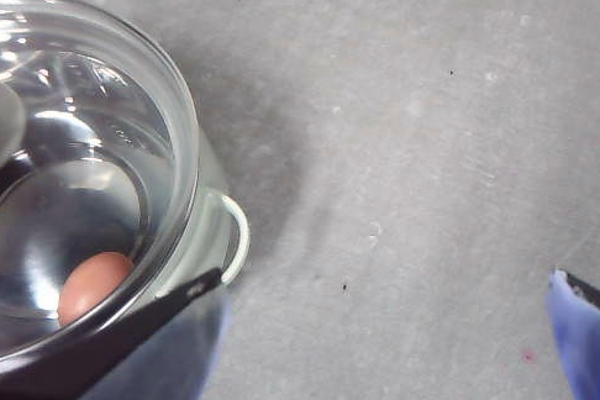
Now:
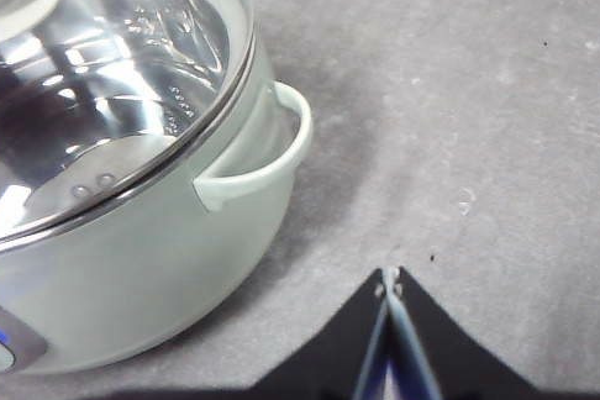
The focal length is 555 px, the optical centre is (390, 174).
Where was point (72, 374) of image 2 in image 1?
hidden
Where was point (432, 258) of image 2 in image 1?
[345, 287]
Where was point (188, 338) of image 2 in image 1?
hidden
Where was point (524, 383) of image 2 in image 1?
on the gripper
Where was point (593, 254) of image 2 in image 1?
[467, 283]
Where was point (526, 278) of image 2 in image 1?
[416, 303]
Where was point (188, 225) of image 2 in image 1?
hidden
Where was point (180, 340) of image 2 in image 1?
hidden
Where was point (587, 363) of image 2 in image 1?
[452, 372]
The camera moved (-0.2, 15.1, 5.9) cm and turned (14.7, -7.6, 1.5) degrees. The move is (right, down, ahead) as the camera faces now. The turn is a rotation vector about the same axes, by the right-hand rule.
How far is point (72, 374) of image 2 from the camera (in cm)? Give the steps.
Same point in image 1: hidden, so can't triangulate
Estimated depth ~ 32.1 cm
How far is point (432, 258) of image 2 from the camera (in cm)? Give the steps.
Same point in image 1: (345, 287)
Lens distortion: small
With the camera's turn undone = (345, 287) rotated by (-14.7, 7.6, -1.5) degrees = (424, 447)
Parallax in y = 447 - 258 = 189 px
Pixels from centre = 447 - 174 = 273 px
Depth = (focal length * move down - pixels from centre * move ahead) / parallax = (555 * 15.1 - 273 * 5.9) / 189 = (8380.5 - 1610.7) / 189 = 6769.8 / 189 = 35.8 cm
